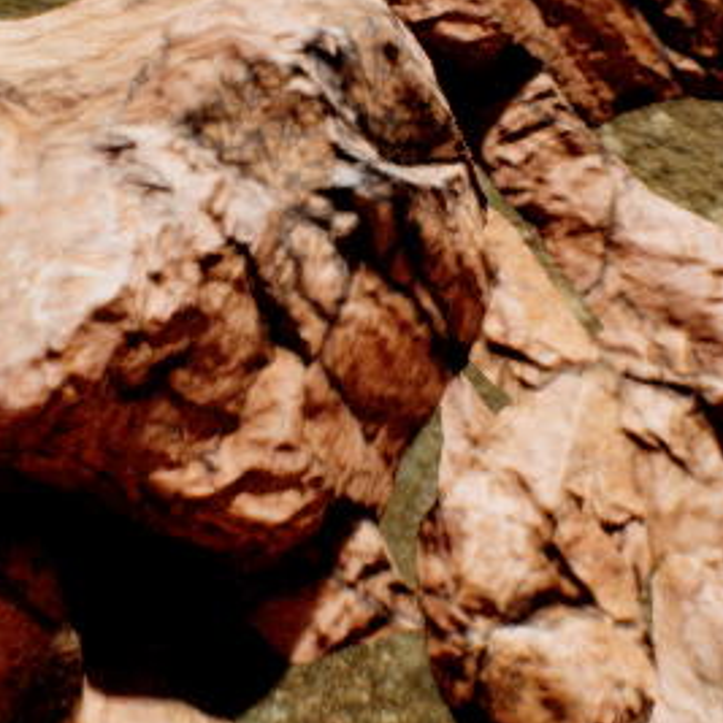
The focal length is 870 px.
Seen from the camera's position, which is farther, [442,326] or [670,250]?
[670,250]

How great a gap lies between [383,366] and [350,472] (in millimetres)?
2371

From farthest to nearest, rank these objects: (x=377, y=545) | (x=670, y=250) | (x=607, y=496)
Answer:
1. (x=670, y=250)
2. (x=607, y=496)
3. (x=377, y=545)

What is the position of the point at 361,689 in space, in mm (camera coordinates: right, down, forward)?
(-90, 6190, 19078)

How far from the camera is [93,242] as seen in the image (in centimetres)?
1582

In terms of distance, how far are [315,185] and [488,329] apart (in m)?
7.15

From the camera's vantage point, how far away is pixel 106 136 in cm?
1853

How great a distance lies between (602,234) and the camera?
25.3 metres

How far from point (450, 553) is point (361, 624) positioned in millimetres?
2388

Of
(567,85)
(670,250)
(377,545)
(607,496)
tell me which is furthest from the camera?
(567,85)

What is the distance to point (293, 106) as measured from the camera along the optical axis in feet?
60.8

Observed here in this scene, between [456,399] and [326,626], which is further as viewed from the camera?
[456,399]

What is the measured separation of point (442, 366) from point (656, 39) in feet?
50.1

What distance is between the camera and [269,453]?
17445 mm

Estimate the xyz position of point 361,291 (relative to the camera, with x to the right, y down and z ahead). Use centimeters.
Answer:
(-3, -163, 1893)

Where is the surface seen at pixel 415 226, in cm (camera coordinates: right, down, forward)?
(122, -320, 1988)

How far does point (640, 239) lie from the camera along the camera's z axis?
2531 cm

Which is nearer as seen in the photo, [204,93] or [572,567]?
[204,93]

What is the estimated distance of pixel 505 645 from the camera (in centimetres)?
1917

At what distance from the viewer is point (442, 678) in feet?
63.8

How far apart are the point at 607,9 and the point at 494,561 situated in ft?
60.8

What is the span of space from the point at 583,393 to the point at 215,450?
33.0 ft

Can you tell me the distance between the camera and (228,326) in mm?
17042
